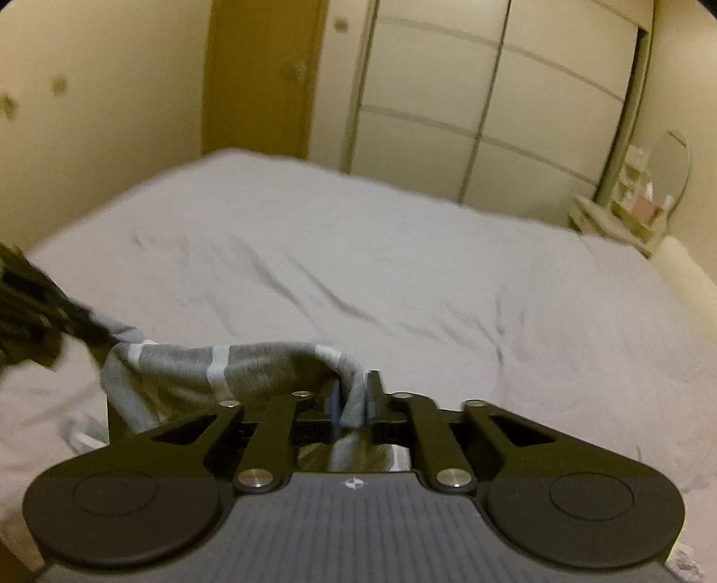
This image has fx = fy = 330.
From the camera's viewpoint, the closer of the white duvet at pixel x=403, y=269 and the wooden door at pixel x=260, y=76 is the white duvet.
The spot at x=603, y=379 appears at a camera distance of 41.6 centimeters.
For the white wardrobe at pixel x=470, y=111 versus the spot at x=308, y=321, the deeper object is the white wardrobe at pixel x=470, y=111.
